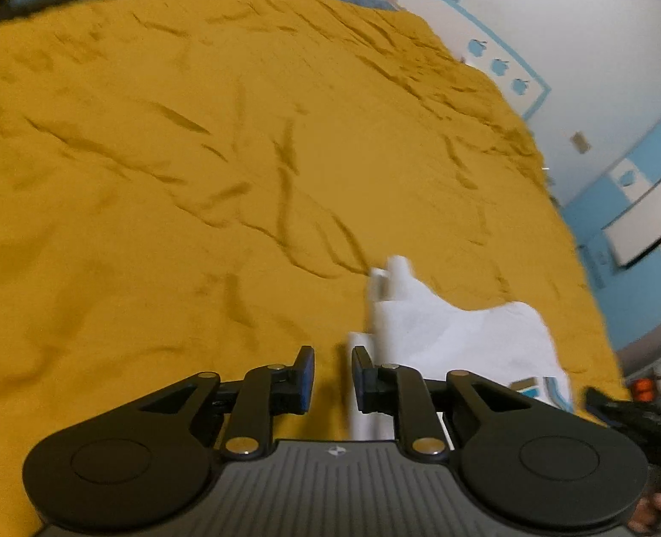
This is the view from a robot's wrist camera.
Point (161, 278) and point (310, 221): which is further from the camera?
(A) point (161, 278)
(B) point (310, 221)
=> B
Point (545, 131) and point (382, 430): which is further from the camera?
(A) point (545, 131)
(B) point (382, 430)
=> A
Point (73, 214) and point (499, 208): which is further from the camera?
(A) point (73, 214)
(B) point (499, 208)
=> B
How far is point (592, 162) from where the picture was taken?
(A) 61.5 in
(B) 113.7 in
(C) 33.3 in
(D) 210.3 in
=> A
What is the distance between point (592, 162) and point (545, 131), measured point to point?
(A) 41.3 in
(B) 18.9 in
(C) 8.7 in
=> B
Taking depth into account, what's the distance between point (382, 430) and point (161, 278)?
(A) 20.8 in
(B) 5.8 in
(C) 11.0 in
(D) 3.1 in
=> B
